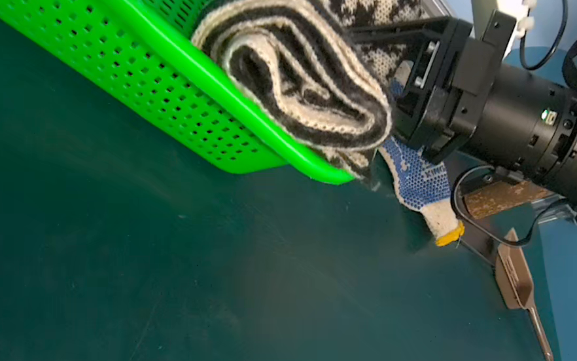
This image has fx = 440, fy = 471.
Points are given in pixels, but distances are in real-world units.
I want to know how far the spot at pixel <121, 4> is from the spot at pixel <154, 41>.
1.9 centimeters.
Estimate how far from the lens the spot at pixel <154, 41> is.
21.3 centimeters.
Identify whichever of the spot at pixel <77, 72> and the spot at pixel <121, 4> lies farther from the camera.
The spot at pixel <77, 72>.
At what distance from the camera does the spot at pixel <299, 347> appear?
31.2 centimeters.
